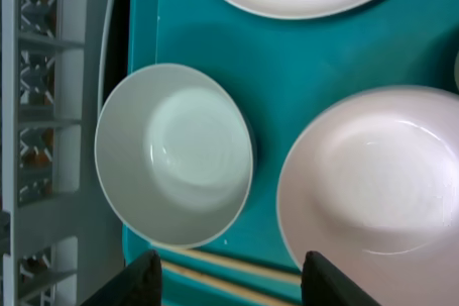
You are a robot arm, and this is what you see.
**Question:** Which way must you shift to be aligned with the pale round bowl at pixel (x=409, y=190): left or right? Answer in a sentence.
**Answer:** For alignment with the pale round bowl at pixel (x=409, y=190), the direction of travel is right.

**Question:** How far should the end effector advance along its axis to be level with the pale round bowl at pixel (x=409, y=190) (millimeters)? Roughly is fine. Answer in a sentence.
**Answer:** Ignoring sideways offset, the pale round bowl at pixel (x=409, y=190) is ahead of the fingertips along the tool axis by 99 millimeters.

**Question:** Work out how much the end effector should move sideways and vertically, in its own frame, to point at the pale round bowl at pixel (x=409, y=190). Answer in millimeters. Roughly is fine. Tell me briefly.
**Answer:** Move 108 millimeters right and 35 millimeters down.

